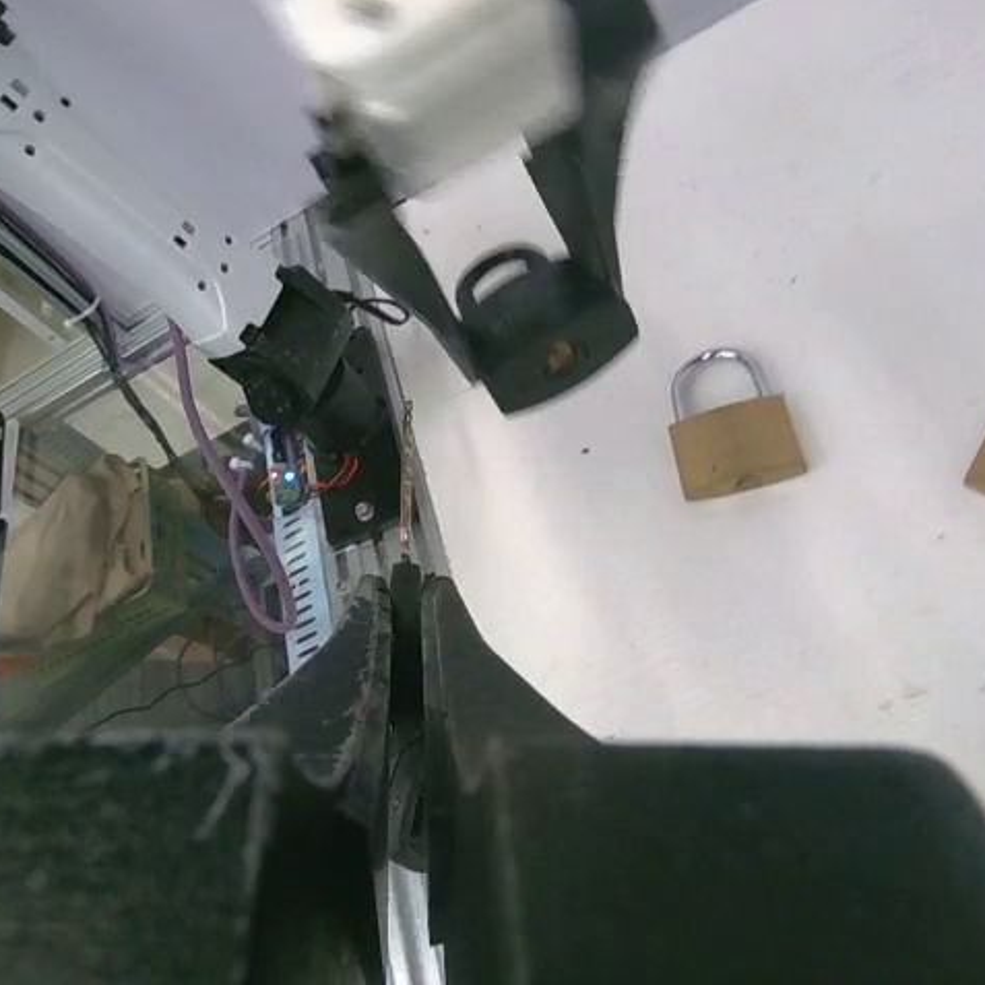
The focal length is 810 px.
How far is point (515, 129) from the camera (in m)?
0.165
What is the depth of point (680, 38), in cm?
71.4
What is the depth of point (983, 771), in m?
0.346
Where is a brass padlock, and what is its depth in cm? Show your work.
Pixel: (738, 447)
Edge pixels: (669, 435), (785, 406)
Span in pixels = √((785 − 669)² + (435 − 406)²) = 120 px
Physical span ≈ 6.6 cm
Depth = focal length × physical span ÷ span in pixels = 810 × 6.6 ÷ 120 = 44.5 cm
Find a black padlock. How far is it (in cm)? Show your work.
Pixel: (550, 325)
Edge pixels: (471, 350), (606, 283)
Span in pixels = √((606 − 471)² + (350 − 283)²) = 151 px
Physical span ≈ 5.2 cm
Depth = focal length × physical span ÷ span in pixels = 810 × 5.2 ÷ 151 = 27.9 cm
